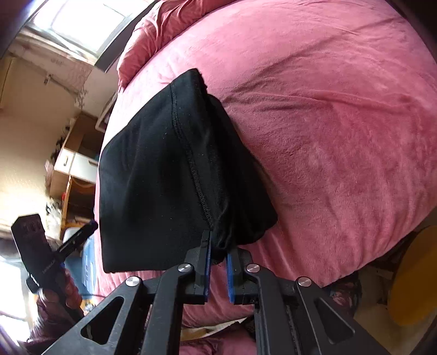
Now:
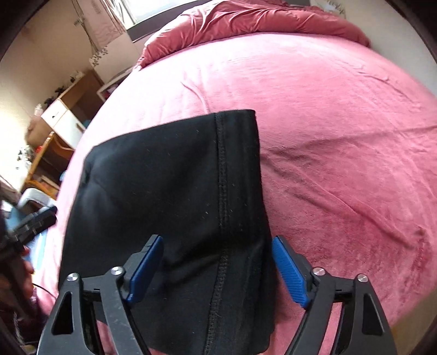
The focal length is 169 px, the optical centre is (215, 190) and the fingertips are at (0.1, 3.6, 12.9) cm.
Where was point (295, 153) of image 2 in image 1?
[251, 84]
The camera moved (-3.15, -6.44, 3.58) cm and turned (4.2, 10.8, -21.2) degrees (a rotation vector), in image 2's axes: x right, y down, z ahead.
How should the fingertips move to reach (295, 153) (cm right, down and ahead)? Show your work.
Match in image 1: (251, 84)
Lens distortion: too large to triangulate
Estimated depth: about 17.2 cm
Right of the camera: about 9.0 cm
Down from the camera: about -4.1 cm
Offset = (right, down, depth) - fingertips = (9.0, -4.1, 17.2) - (0.1, 3.6, 12.9) = (8.9, -7.7, 4.3) cm
Between the fingers? no
